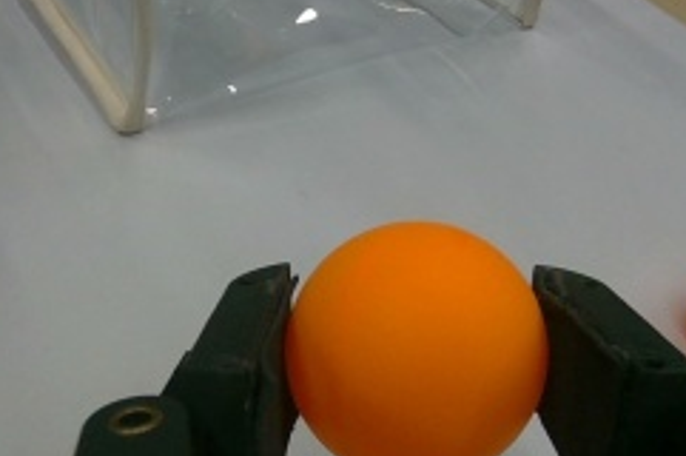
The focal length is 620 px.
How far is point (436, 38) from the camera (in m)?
0.326
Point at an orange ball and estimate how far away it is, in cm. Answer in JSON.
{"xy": [417, 329], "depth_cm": 7.6}
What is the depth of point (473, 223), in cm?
24.6
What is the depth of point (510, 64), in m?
0.322
